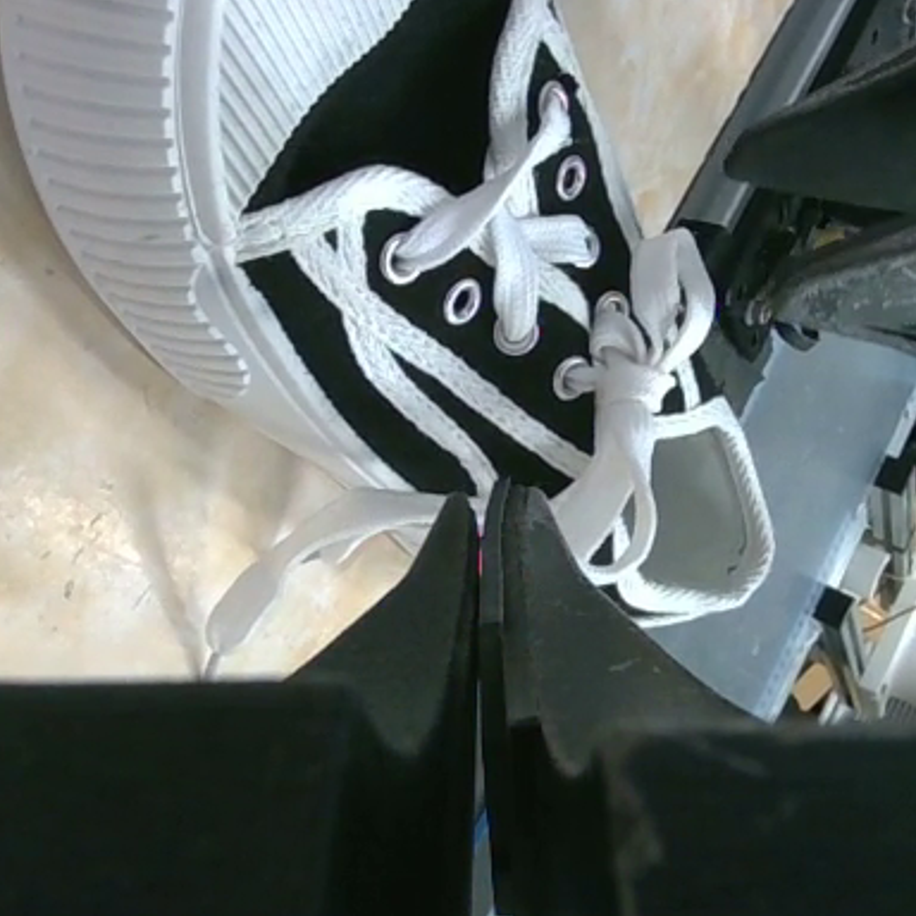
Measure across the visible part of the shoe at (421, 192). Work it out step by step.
True size ≈ 9.6 cm
Edge pixels: (112, 311), (600, 124)
Size in the image = √((600 − 112)² + (311 − 124)²) = 523 px
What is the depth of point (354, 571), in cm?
28.0
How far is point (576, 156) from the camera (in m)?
0.197
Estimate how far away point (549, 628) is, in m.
0.094
